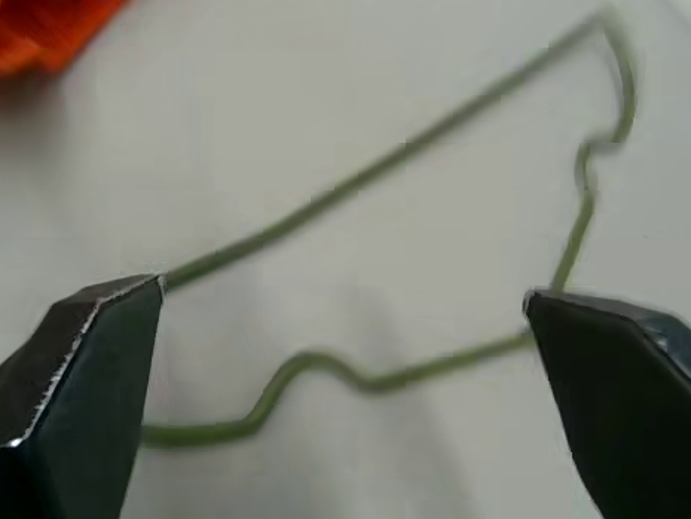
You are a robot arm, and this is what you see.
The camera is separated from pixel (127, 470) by 7.9 cm.
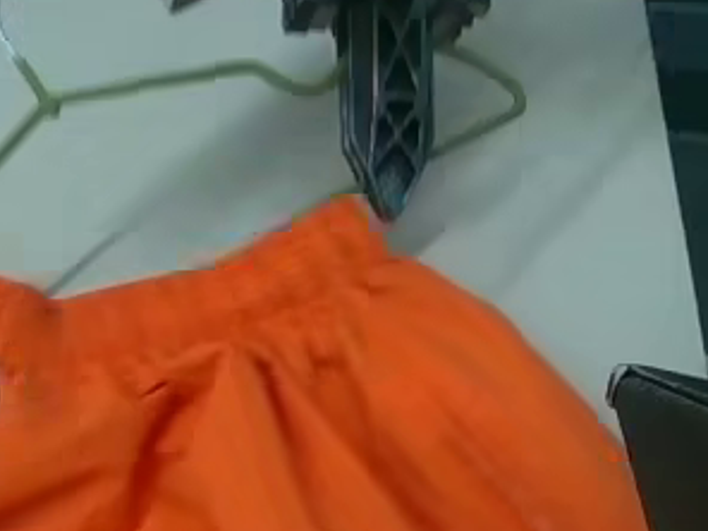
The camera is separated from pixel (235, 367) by 28.4 cm.
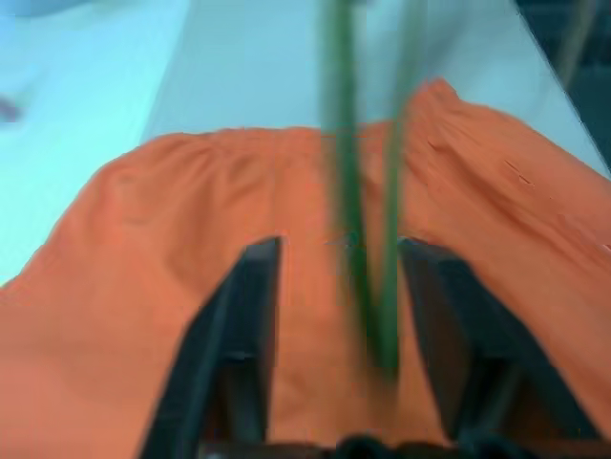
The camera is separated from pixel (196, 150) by 30.6 cm.
